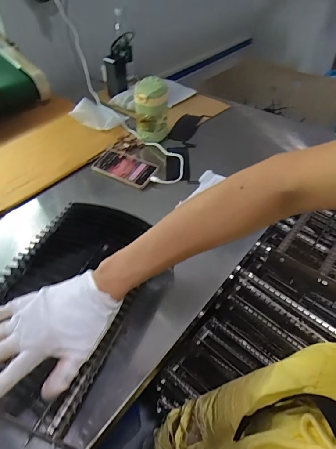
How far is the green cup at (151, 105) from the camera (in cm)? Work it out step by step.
Opposite edges: (151, 76), (151, 142)
Actual size parallel to the image plane ≈ 17.6 cm
Apparent size = 142 − 76 = 66 px
Focal length ≈ 330 px
Depth = focal length × actual size / apparent size = 330 × 17.6 / 66 = 88.0 cm
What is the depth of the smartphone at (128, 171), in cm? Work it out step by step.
Opposite edges: (97, 159), (150, 181)
Actual size parallel to the image plane ≈ 13.9 cm
Apparent size = √((150 − 97)² + (181 − 159)²) = 57 px
Depth = focal length × actual size / apparent size = 330 × 13.9 / 57 = 80.5 cm
